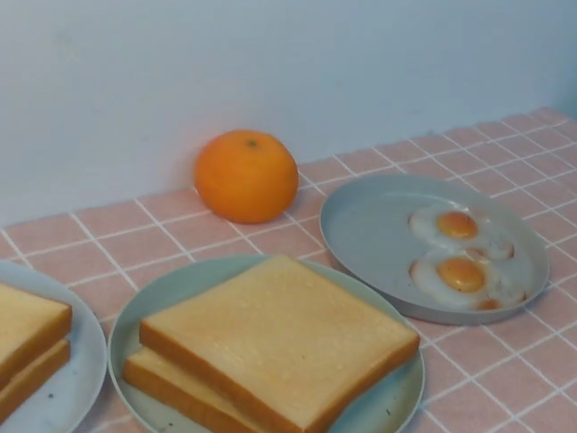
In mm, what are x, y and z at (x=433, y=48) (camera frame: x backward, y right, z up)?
(-791, 144, 168)

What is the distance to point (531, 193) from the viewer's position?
836 millimetres

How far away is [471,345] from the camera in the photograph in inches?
24.46

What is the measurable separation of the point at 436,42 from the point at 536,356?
333 mm

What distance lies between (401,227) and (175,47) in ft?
0.824

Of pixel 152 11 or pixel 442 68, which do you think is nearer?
pixel 152 11

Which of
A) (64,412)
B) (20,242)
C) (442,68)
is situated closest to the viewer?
(64,412)

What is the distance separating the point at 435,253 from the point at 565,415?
18.3 cm

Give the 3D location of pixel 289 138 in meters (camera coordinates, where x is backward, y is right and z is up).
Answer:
(-0.738, 0.001, 0.071)

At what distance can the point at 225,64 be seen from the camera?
659mm

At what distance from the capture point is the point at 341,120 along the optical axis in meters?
0.767

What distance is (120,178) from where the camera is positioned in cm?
65.8

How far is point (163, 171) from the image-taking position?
26.71 inches

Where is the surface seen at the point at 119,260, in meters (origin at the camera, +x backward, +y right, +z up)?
(-0.626, -0.125, -0.034)

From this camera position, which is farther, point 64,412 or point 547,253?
point 547,253

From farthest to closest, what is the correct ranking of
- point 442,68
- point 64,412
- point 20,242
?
point 442,68 > point 20,242 > point 64,412

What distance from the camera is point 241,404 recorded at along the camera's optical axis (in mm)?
465

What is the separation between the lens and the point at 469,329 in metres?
0.640

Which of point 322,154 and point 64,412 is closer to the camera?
point 64,412

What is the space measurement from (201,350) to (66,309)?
8.2 centimetres

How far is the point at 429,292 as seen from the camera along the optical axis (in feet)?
2.111

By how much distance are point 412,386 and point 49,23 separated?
13.50 inches

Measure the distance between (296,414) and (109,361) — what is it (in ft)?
0.401
